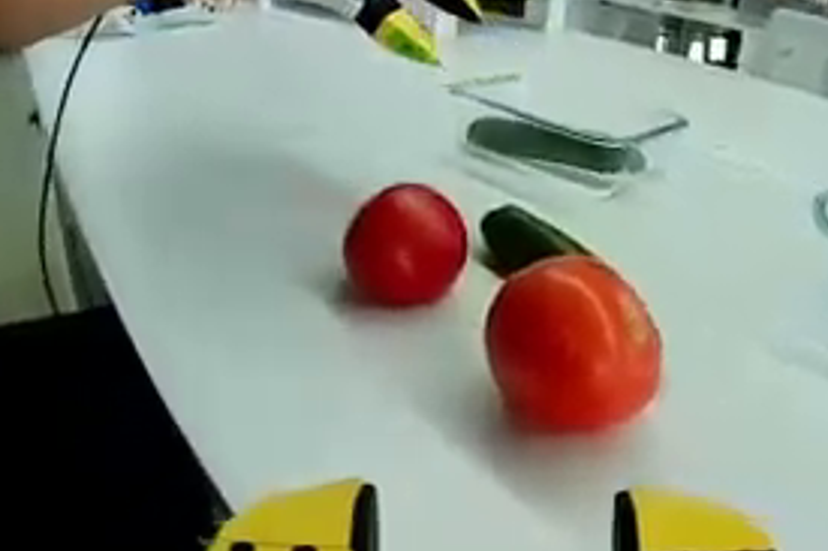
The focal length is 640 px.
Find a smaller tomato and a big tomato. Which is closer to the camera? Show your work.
Smaller tomato: pixel (404, 245), depth: about 33.5 cm
Big tomato: pixel (573, 341), depth: about 24.0 cm
Comparison: 24.0 < 33.5
Closer: big tomato
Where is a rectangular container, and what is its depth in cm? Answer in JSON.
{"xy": [558, 149], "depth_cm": 54.5}
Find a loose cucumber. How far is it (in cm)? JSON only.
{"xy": [528, 236], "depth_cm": 38.6}
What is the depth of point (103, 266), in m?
0.338
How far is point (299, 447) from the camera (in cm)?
23.9
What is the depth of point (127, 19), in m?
1.038
